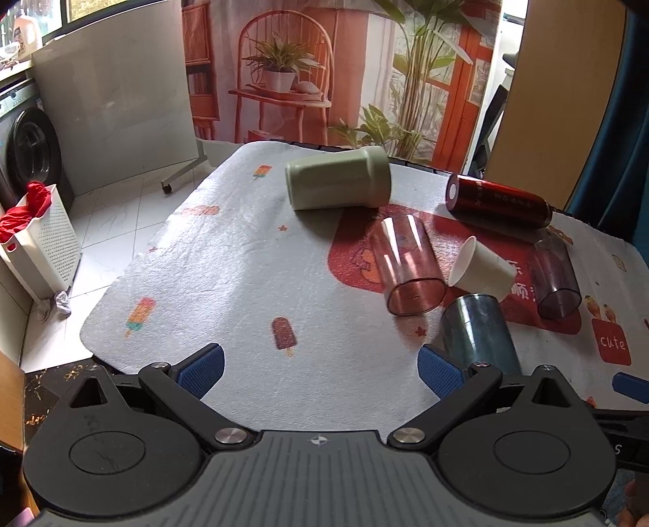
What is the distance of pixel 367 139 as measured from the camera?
3.211 ft

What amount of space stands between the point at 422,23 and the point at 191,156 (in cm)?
140.3

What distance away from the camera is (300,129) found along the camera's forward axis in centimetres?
106.8

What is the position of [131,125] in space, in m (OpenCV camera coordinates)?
(-1.022, -0.815, 1.265)

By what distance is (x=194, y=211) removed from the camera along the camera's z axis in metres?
0.419

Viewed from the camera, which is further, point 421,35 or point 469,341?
point 421,35

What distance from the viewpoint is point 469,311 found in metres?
0.250

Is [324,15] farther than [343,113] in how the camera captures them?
No

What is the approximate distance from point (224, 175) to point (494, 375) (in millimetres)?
510

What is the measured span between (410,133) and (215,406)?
3.109ft

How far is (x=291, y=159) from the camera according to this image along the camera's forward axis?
0.532m

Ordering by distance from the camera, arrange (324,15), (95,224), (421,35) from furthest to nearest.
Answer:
(95,224) → (324,15) → (421,35)

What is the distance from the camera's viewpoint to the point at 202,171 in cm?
145.2

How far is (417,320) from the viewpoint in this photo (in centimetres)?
31.1

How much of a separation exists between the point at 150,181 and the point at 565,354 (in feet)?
5.871

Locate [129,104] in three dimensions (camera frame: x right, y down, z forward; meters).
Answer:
(-1.001, -0.900, 1.177)

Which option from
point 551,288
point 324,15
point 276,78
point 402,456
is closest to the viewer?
point 402,456

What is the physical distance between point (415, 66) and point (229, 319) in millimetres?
880

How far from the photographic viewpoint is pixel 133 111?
122.0 cm

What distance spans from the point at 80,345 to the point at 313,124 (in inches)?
45.44

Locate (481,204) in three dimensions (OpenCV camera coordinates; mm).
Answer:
(248, -109, 410)

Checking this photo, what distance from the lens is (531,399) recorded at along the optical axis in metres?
0.066
